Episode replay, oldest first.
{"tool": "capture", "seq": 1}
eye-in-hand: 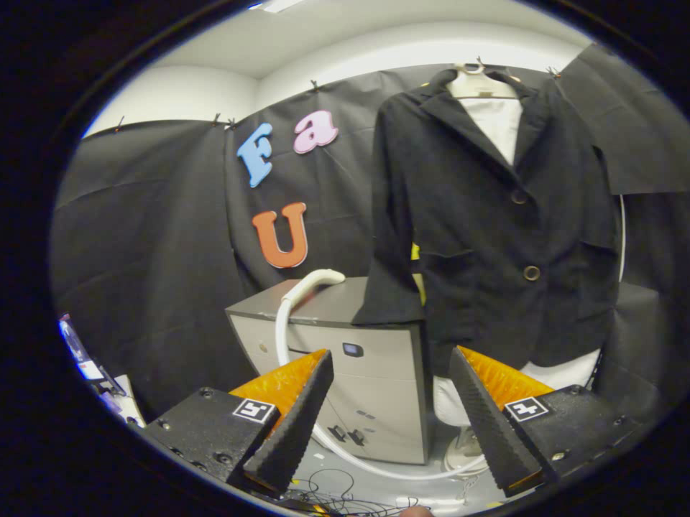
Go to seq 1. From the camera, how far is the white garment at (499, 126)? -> about 25.6 centimeters
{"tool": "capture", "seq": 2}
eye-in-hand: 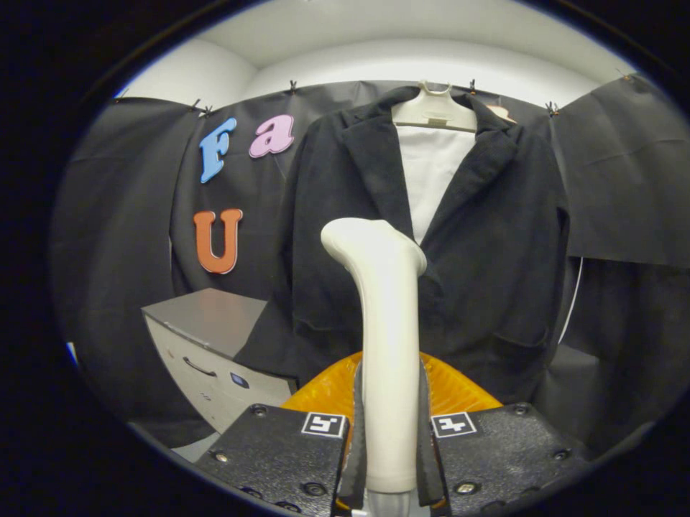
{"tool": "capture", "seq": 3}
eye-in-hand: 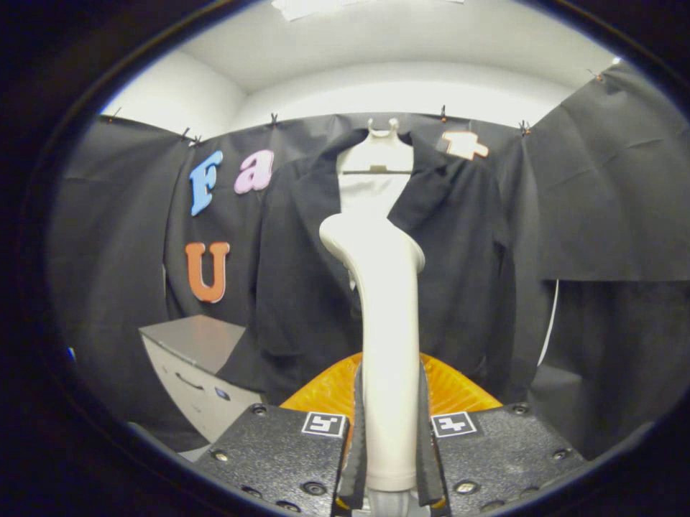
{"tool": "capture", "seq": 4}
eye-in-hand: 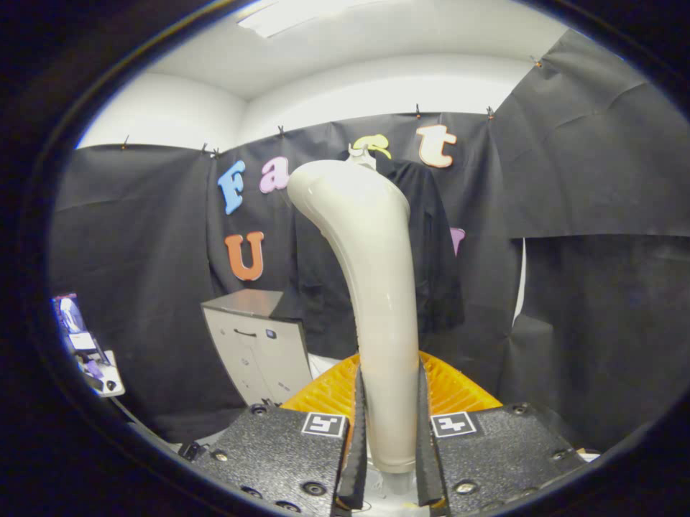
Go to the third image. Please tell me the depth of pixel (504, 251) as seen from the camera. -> about 28.0 centimeters
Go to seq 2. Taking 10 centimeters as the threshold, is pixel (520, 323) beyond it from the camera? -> yep
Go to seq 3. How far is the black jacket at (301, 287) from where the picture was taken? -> about 32.8 centimeters
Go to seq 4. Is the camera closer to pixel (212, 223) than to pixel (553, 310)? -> nope
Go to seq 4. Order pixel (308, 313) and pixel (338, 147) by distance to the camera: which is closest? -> pixel (308, 313)
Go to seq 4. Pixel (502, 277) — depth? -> about 86.9 centimeters
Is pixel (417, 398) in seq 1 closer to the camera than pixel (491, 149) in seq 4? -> yep
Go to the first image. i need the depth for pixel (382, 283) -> about 40.7 centimeters
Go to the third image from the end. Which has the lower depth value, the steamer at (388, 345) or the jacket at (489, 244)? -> the steamer
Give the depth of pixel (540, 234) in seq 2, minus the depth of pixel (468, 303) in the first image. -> -8.3 centimeters
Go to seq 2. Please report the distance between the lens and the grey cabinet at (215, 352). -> about 34.9 centimeters
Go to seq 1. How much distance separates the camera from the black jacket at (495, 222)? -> about 27.2 centimeters
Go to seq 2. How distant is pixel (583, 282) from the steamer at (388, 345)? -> about 92.3 centimeters
